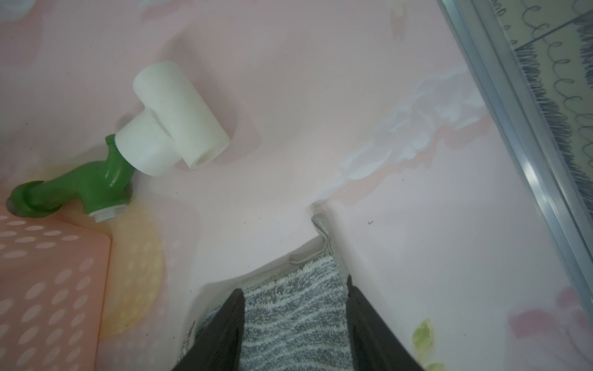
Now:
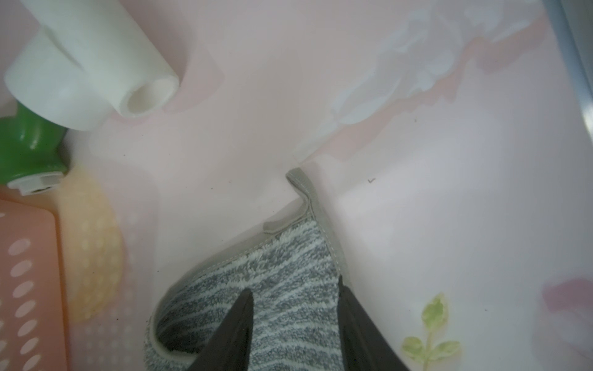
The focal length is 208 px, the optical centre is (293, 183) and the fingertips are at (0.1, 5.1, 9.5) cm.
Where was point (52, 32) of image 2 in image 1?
[156, 114]
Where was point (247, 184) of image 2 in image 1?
[274, 221]
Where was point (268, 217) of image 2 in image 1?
[293, 250]
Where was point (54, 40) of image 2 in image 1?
[157, 120]
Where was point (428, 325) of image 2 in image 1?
[418, 347]
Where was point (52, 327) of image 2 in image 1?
[90, 339]
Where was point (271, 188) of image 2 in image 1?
[294, 225]
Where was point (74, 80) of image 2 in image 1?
[164, 145]
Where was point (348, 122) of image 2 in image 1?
[354, 178]
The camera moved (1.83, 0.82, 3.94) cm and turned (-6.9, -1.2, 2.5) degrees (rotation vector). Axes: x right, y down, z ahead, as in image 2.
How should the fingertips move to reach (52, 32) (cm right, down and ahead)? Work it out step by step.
In image 1: (156, 114)
Lens distortion: small
With the camera's turn undone = (156, 114) rotated by (6.9, 1.2, -2.5) degrees = (152, 92)
Disparity in x = 152 - 52 = 100 px
Pixels from centre = 152 - 293 = -141 px
Depth = (focal length · move right - pixels from centre · move ahead) / disparity = (208 · 1.83 - (-141) · 3.94) / 100 = (380.64 - (-555.54)) / 100 = 936.18 / 100 = 9.4 cm
Right of the camera ≈ -10.9 cm
Down from the camera ≈ -6.3 cm
From the fingertips = (right, down, depth) - fingertips = (-10.9, -6.3, 9.4) - (0.1, 5.1, 9.5) = (-11.0, -11.4, -0.1) cm
Would the fingertips close on that exact spot? no
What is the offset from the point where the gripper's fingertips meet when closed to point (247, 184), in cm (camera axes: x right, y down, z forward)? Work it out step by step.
In image 1: (274, 221)
Lens distortion: small
With the camera's turn undone = (274, 221) rotated by (6.9, 1.2, -2.5) degrees = (280, 196)
Disparity in x = 280 - 247 = 33 px
Pixels from centre = 280 - 293 = -13 px
Depth = (focal length · move right - pixels from centre · move ahead) / disparity = (208 · 1.83 - (-13) · 3.94) / 33 = (380.64 - (-51.22)) / 33 = 431.86 / 33 = 13.1 cm
Right of the camera = (x - centre x) · depth / focal length = (247 - 293) · 13.1 / 208 = -2.9 cm
Down from the camera = (y - centre y) · depth / focal length = (184 - 183) · 13.1 / 208 = 0.1 cm
From the fingertips = (right, down, depth) - fingertips = (-2.9, 0.1, 13.1) - (0.1, 5.1, 9.5) = (-3.0, -5.0, 3.6) cm
Would the fingertips close on that exact spot? no
